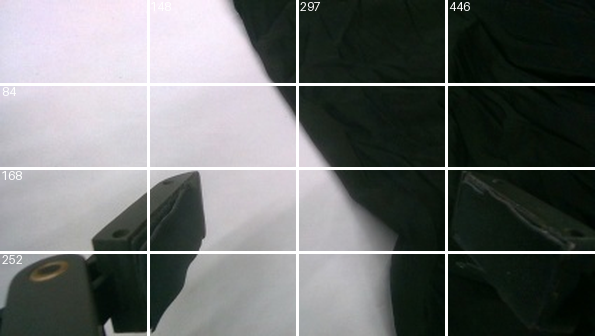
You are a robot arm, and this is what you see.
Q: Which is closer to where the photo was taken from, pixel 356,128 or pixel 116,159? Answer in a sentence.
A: Pixel 116,159 is in front.
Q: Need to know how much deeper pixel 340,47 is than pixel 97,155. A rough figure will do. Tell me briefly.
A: By about 0.06 metres.
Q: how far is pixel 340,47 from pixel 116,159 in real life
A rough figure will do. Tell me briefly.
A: Close to 0.15 metres.
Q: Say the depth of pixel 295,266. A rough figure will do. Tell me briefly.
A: About 0.13 metres from the camera.
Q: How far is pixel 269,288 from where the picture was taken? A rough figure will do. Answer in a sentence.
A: It's 0.12 metres away.
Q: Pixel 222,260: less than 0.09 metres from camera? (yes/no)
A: no
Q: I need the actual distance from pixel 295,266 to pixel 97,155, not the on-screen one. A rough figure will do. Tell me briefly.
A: About 0.10 metres, straight-line.
